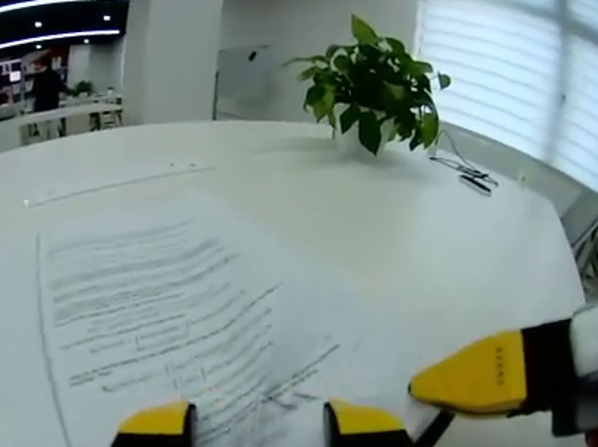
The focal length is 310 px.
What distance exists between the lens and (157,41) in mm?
2083

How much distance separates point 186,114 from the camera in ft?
8.581

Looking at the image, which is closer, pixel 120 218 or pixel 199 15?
pixel 120 218

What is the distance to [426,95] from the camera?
0.686m

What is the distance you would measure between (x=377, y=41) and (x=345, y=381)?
30.32 inches

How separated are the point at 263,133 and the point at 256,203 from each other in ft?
1.940

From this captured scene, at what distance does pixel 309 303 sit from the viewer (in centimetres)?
18.9

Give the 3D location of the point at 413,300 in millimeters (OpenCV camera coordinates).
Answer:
(92, 58, 227)

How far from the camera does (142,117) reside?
7.512 ft

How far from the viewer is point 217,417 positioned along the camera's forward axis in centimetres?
10.7

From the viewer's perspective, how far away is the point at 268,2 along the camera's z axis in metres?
2.836

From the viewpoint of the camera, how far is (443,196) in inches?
22.43

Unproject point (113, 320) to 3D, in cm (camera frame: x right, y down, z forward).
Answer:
(-10.4, 5.3, 14.3)

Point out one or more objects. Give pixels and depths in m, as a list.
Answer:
- printed page [157, 308]: 0.160 m

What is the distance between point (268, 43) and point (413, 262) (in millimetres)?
3368

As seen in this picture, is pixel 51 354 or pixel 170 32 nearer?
pixel 51 354

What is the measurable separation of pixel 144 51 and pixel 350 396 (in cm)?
279.6
